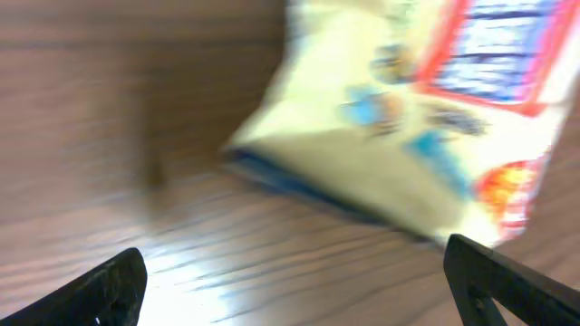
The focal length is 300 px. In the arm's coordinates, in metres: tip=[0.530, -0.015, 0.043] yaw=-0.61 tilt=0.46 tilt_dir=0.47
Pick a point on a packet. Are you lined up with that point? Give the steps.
Packet: at (405, 123)
Spot straight below the gripper: (265, 230)
Gap right in the image ~ 0.064 m
Gap up in the image ~ 0.052 m
Image right, in the arm's axes = (cos(yaw), sin(yaw)) = (cos(-0.61), sin(-0.61)) = (0.820, -0.573)
Image up, in the arm's axes = (-sin(yaw), cos(yaw)) = (0.573, 0.820)
Move = gap right * image right + gap up * image up = 0.064 * (0.820, -0.573) + 0.052 * (0.573, 0.820) = (0.082, 0.006) m
Goal = tip + move = (0.530, -0.015) + (0.082, 0.006) = (0.612, -0.009) m
Distance to move = sqrt(0.082**2 + 0.006**2) = 0.082 m
Lined up (within 0.02 m)? 0.082 >= 0.02, so no
